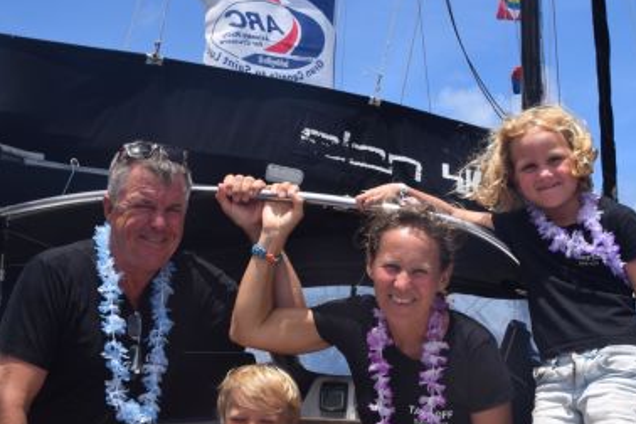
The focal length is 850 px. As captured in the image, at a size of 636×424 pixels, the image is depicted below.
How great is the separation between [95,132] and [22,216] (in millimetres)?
707

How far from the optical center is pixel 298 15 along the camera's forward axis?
556 cm

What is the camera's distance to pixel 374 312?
2923 millimetres

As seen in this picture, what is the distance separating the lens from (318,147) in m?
4.07

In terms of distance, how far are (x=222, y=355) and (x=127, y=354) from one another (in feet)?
2.56

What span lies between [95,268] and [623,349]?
1785mm

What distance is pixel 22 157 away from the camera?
3.57 meters

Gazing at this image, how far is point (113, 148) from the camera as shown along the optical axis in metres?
3.79

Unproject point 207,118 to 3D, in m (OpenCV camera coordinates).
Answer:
(-0.50, -0.42, 3.92)

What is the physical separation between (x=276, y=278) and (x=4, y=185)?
4.07 ft

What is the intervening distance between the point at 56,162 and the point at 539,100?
3222 millimetres

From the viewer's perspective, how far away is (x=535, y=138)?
118 inches

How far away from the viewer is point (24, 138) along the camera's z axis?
12.1 feet

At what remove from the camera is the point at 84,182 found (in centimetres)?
371

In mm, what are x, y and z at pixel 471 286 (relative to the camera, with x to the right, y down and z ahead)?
(703, 342, 3835)

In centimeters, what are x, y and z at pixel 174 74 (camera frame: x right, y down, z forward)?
(-65, -62, 393)

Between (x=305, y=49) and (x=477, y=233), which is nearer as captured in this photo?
(x=477, y=233)

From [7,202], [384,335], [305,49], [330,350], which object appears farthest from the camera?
[305,49]

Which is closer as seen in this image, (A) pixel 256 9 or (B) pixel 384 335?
(B) pixel 384 335

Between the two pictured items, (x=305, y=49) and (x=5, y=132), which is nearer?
(x=5, y=132)

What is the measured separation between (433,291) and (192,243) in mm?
1304

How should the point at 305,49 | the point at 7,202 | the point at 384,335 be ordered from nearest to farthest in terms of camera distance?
the point at 384,335, the point at 7,202, the point at 305,49

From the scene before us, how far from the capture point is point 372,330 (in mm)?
2863
